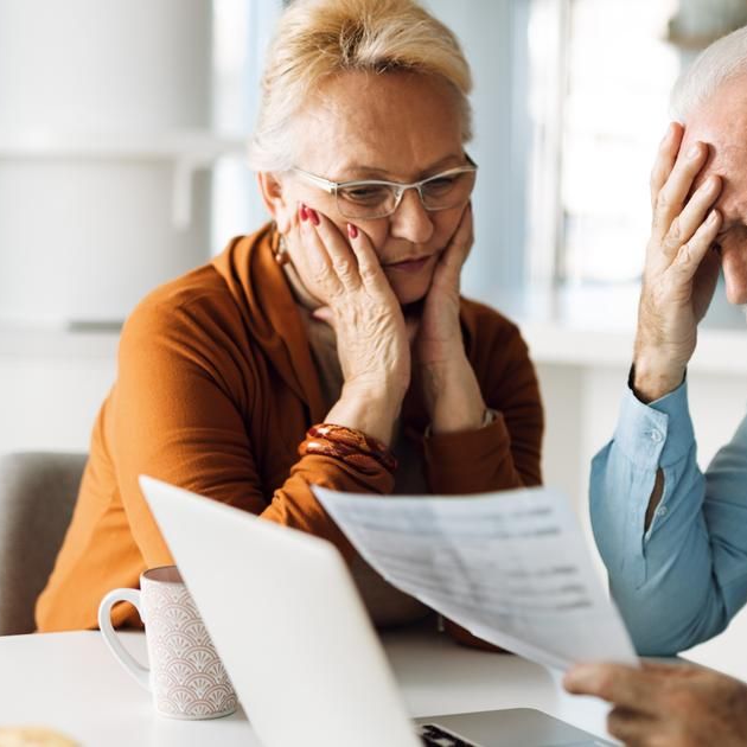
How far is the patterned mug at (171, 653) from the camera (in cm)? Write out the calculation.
Edge pixels: (142, 572), (209, 720)
Real size ≈ 12.3 cm
Size in the image = √((209 - 142)² + (720 - 572)²) = 162 px
Focal length ≈ 1560 px
Depth = focal length · real size / size in the image = 1560 · 12.3 / 162 = 118.4 cm
